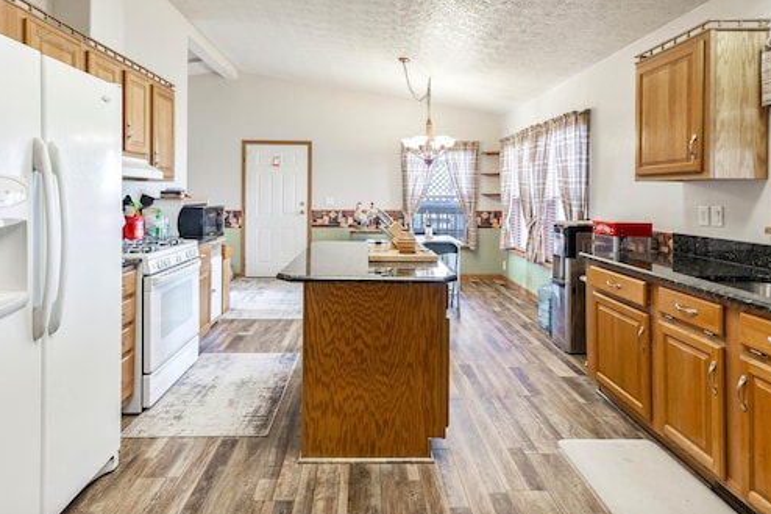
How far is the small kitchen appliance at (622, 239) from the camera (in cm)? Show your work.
Opposite edges: (591, 238), (652, 241)
Real size ~ 40.5 cm
Apparent size = sqrt((652 - 591)**2 + (241 - 238)**2) = 61 px
Focal length ~ 480 px
Distance = focal length * real size / apparent size = 480 * 40.5 / 61 = 318.7 cm
